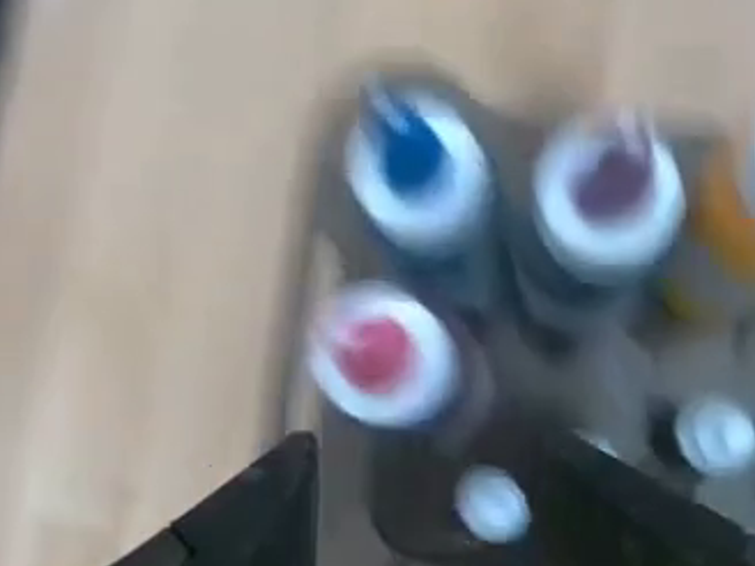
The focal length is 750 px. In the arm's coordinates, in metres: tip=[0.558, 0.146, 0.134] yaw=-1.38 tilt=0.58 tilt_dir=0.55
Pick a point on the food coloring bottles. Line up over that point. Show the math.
Food coloring bottles: at (613, 192)
Where the gripper would land: (479, 493)
Error right in the image ≈ 0.032 m
Error up in the image ≈ 0.056 m
Image right, in the arm's axes = (cos(yaw), sin(yaw)) = (cos(-1.38), sin(-1.38)) = (0.190, -0.982)
Image up, in the arm's axes = (-sin(yaw), cos(yaw)) = (0.982, 0.190)
Move = error right × image right + error up × image up = 0.032 × (0.190, -0.982) + 0.056 × (0.982, 0.190) = (0.061, -0.021) m
Target = tip + move = (0.558, 0.146) + (0.061, -0.021) = (0.619, 0.125) m
Distance to move = √(0.061² + (-0.021)²) = 0.065 m
Lined up to begin with (within 0.02 m)? 0.065 ≥ 0.02, so no
